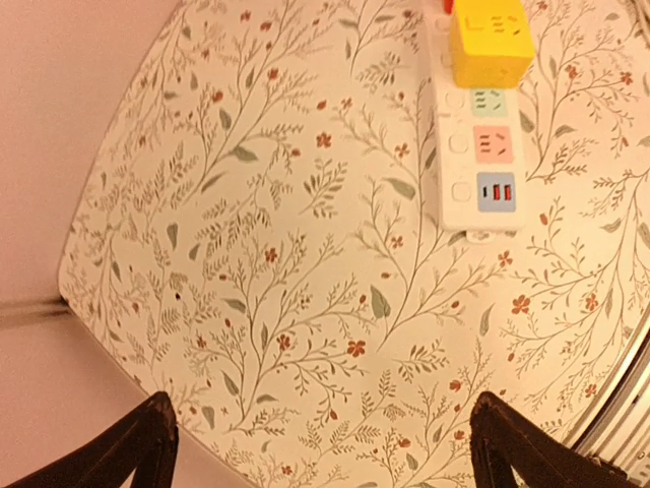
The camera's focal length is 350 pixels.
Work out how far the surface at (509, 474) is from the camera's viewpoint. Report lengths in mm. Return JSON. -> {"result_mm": 74}
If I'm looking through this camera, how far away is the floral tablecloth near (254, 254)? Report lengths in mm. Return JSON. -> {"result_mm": 358}
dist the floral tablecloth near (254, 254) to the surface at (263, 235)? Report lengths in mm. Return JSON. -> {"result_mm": 23}
